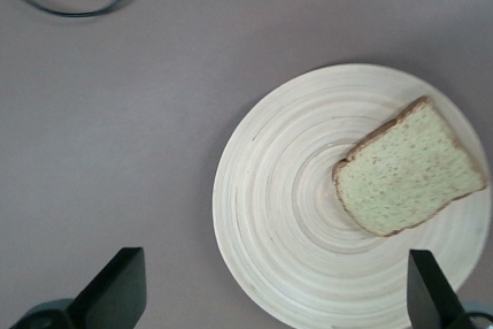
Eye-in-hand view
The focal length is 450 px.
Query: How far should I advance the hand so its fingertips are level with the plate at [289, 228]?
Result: about 331 millimeters
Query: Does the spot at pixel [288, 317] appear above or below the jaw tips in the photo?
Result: below
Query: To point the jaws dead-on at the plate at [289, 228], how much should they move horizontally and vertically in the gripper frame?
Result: 8 millimeters left / 104 millimeters down
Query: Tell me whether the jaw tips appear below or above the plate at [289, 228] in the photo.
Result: below
